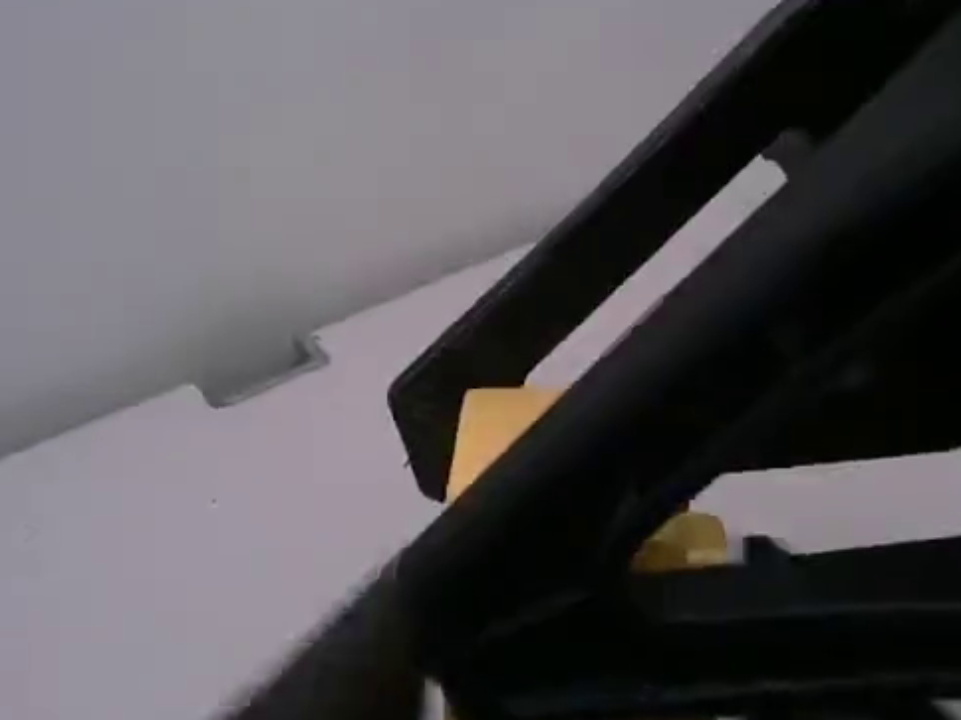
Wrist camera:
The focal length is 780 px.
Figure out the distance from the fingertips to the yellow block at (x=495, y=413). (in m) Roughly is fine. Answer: approx 0.03 m
